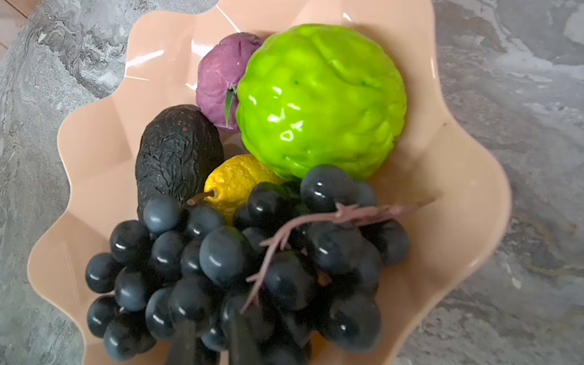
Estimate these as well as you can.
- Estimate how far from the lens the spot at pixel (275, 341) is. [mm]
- ~115 mm.
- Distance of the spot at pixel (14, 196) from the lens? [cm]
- ~31.3 cm.
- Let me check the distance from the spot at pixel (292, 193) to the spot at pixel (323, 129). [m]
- ~0.029 m.
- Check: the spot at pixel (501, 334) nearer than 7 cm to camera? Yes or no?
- No.
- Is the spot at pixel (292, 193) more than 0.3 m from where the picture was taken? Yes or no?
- No.
